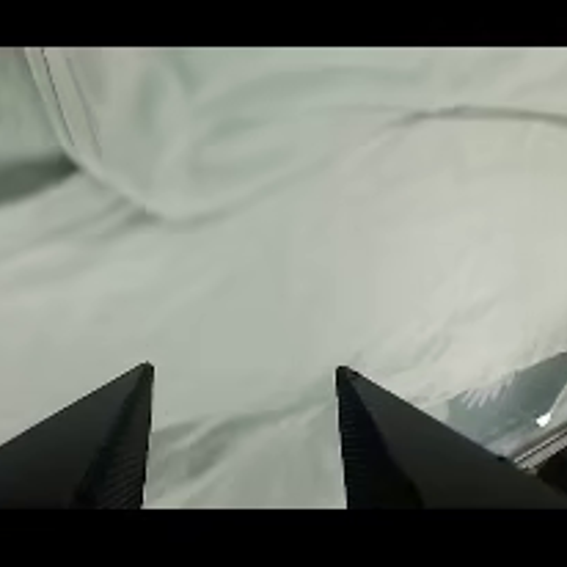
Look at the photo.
- Depth difference? the spot at 507,320 vs. the spot at 540,172.
- 9.5 cm
- the spot at 287,185 further than 15 cm from cam
- yes
- For the spot at 414,150 and the spot at 166,282, whose distance to the camera is larger?
- the spot at 414,150
